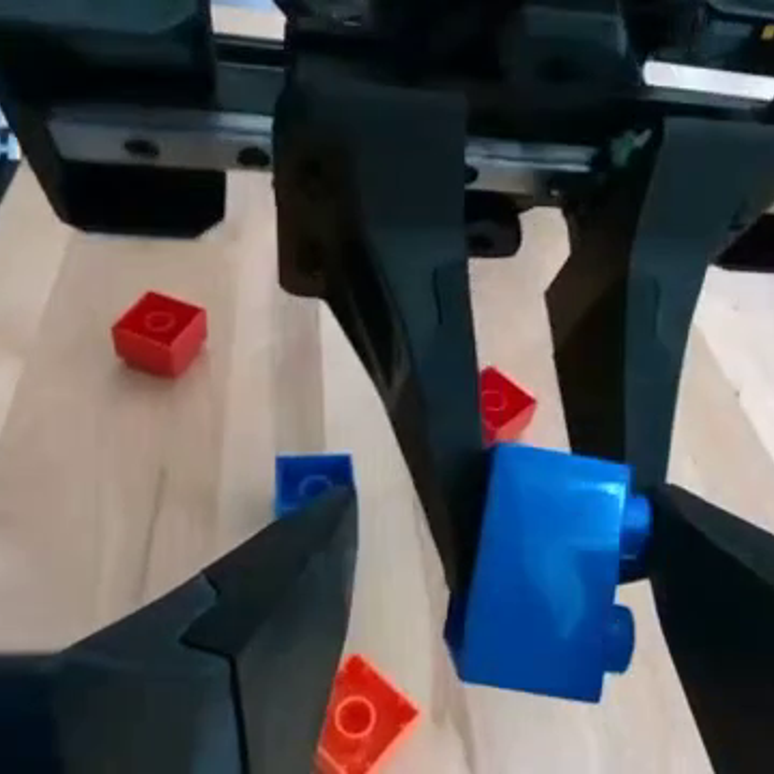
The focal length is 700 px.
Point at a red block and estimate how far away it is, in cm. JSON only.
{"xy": [160, 330], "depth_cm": 33.1}
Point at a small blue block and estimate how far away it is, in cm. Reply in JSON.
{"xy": [308, 471], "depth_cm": 29.0}
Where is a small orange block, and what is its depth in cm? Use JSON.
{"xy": [370, 717], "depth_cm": 22.8}
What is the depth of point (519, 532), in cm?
10.5
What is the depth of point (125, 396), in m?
0.33
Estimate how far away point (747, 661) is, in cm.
7.6
